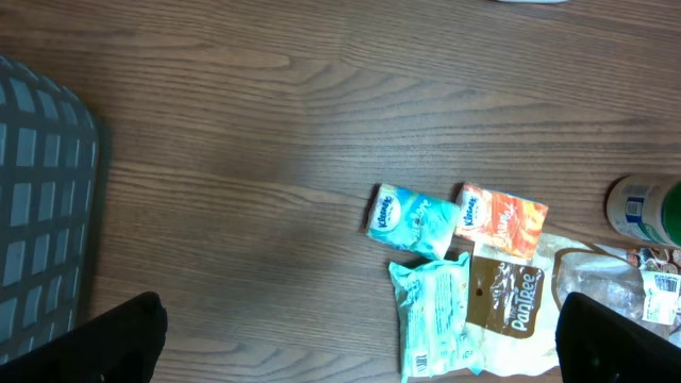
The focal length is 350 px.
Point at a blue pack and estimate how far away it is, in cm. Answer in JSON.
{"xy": [414, 219], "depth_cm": 31.3}
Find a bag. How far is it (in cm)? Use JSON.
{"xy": [511, 298], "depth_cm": 33.4}
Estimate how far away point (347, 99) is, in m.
0.337
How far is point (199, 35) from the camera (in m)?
0.325
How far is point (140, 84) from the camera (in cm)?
32.3
